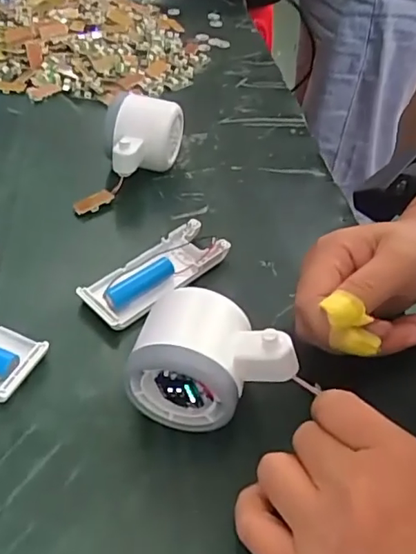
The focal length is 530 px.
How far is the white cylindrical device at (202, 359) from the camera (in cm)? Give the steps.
Edge pixels: (126, 365), (298, 365)
Physical span ≈ 9.1 cm
Span in pixels = 298 - 126 = 172 px
Distance = focal length · physical span / span in pixels = 530 · 9.1 / 172 = 28.0 cm
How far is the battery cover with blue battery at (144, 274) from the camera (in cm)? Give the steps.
Edge pixels: (96, 314), (222, 238)
Physical span ≈ 10.0 cm
Span in pixels = √((222 - 96)² + (314 - 238)²) = 147 px
Distance = focal length · physical span / span in pixels = 530 · 10.0 / 147 = 36.1 cm
